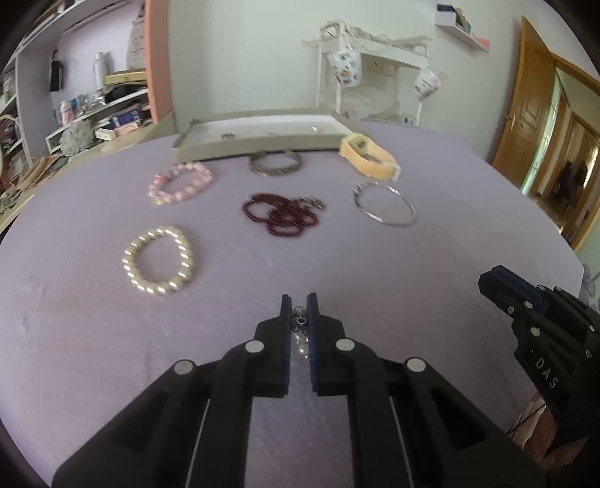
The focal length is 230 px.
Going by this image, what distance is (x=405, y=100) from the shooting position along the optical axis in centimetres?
89.7

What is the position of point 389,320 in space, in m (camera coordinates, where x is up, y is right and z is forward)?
(-0.050, 0.060, 0.139)

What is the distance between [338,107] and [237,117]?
0.401 m

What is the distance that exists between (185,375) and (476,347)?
181 millimetres

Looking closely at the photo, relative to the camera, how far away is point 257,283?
6.08 inches

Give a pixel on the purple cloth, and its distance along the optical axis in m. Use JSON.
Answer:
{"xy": [450, 244], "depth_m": 0.195}

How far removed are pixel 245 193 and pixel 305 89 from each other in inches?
32.86

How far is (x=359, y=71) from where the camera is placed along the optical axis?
51.0 cm

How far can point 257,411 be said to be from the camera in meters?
0.096

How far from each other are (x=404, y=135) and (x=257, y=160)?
36.4 cm

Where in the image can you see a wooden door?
(525, 113)

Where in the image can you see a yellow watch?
(368,154)

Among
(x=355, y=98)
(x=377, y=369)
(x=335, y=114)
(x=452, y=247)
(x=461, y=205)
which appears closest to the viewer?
(x=377, y=369)

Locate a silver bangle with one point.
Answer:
[384,205]

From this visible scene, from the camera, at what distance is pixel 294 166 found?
10.52 inches

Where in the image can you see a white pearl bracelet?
(159, 260)

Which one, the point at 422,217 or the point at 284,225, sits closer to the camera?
the point at 284,225

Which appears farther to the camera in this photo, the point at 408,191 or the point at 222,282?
the point at 408,191

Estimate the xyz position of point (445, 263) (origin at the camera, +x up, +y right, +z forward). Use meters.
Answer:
(-0.017, 0.132, 0.177)

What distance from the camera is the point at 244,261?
0.168 m

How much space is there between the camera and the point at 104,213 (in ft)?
0.664

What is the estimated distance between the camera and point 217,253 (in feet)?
0.562

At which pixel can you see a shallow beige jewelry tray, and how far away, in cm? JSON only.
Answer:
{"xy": [259, 145], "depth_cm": 29.1}
